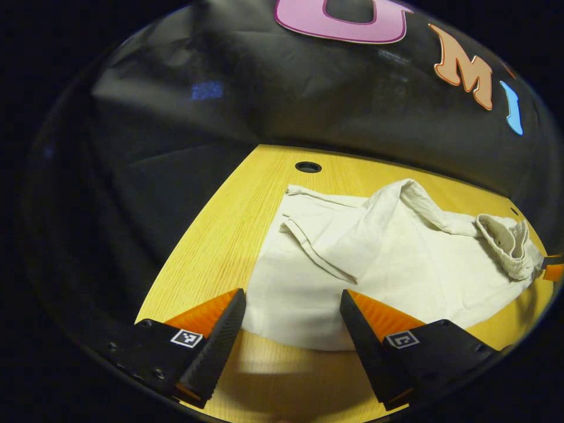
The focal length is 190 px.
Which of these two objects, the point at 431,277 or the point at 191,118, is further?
the point at 191,118

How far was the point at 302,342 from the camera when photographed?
10.8 cm

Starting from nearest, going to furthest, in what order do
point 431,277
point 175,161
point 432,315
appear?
1. point 432,315
2. point 431,277
3. point 175,161

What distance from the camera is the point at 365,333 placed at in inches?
3.07

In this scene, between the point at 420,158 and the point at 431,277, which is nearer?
the point at 431,277

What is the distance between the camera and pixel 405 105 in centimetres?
30.1

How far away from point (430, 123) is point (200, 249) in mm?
569

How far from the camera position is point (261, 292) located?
0.15m

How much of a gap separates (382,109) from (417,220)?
0.31 m

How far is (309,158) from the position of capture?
1.328 feet

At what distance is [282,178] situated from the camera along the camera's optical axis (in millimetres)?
325

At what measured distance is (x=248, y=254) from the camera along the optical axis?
0.607 feet

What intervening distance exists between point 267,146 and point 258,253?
356mm

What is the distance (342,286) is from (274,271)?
2.53 inches

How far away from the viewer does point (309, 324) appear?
12.1 cm

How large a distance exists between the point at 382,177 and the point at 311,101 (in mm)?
246

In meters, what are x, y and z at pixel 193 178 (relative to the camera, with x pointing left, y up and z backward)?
(0.251, 0.105, -0.484)

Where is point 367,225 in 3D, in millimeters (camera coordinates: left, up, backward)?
(-88, -16, -180)

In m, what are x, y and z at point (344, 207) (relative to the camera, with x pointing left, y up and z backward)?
(-0.089, 0.007, -0.258)

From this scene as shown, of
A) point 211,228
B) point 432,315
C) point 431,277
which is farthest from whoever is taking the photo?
point 211,228

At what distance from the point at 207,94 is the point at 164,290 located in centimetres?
42.4

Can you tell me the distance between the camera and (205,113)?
356 millimetres

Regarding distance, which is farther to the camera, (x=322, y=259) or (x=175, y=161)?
(x=175, y=161)
